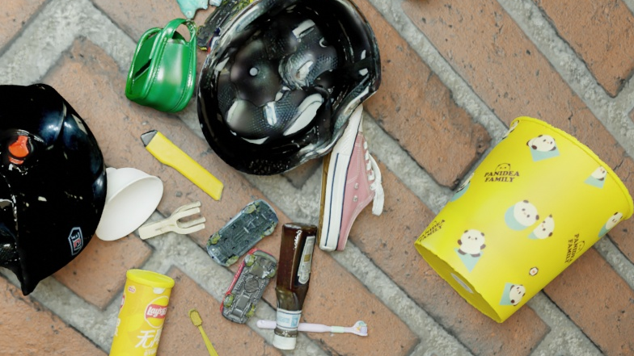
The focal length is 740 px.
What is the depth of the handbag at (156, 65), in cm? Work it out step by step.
Edge pixels: (174, 18), (174, 113)
Actual size ≈ 12.9 cm
Size in the image = 113 - 18 = 95 px
Distance from the camera = focal length * actual size / size in the image = 740 * 12.9 / 95 = 100.5 cm
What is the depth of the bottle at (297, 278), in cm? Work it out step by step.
Edge pixels: (299, 223), (285, 349)
Actual size ≈ 19.7 cm
Size in the image = sqrt((299 - 285)^2 + (349 - 223)^2) = 127 px
Distance from the camera = focal length * actual size / size in the image = 740 * 19.7 / 127 = 114.8 cm
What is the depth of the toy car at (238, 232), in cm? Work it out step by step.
Edge pixels: (213, 259), (272, 208)
Actual size ≈ 11.9 cm
Size in the image = sqrt((272 - 213)^2 + (259 - 208)^2) = 78 px
Distance from the camera = focal length * actual size / size in the image = 740 * 11.9 / 78 = 112.9 cm
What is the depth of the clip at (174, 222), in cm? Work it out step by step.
Edge pixels: (140, 238), (204, 216)
Actual size ≈ 9.8 cm
Size in the image = sqrt((204 - 140)^2 + (238 - 216)^2) = 68 px
Distance from the camera = focal length * actual size / size in the image = 740 * 9.8 / 68 = 106.6 cm
